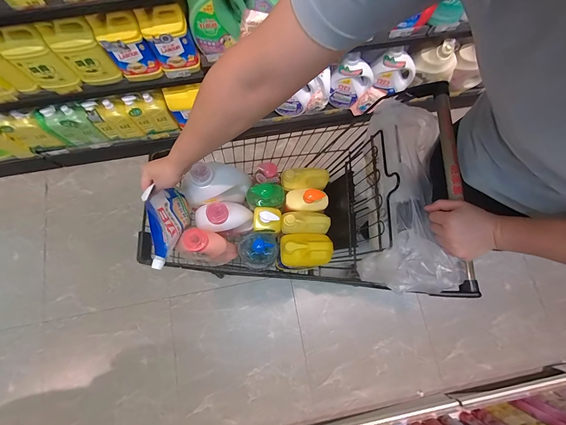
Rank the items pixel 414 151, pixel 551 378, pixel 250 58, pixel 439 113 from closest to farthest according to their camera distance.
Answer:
pixel 250 58 → pixel 439 113 → pixel 414 151 → pixel 551 378

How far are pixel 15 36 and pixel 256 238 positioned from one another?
1.048 m

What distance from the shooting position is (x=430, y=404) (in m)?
1.167

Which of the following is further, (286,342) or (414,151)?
(286,342)

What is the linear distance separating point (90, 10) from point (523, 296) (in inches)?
87.83

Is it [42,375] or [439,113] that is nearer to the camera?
[439,113]

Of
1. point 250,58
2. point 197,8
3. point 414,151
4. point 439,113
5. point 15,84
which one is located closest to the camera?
point 250,58

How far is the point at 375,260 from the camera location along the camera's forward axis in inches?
24.20

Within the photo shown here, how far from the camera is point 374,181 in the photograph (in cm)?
64.5

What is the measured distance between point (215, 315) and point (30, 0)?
130.8cm

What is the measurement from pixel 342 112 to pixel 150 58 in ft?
3.029

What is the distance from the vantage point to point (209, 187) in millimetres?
726

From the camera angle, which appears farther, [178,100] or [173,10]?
[178,100]

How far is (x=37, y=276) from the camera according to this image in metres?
1.455

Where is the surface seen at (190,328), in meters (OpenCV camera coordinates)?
(-0.460, 0.576, 1.344)

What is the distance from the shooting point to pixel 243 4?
3.136 feet

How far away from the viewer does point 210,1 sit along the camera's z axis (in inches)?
33.32

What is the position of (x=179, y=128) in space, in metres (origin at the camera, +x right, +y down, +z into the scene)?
(-0.530, -0.428, 1.388)

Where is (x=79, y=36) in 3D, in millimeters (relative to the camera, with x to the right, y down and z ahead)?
(-676, -584, 902)

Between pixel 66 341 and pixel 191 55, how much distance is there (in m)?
1.478

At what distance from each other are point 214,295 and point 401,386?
1.004 meters

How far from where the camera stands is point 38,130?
1282 mm

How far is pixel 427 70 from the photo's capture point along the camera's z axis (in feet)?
4.250
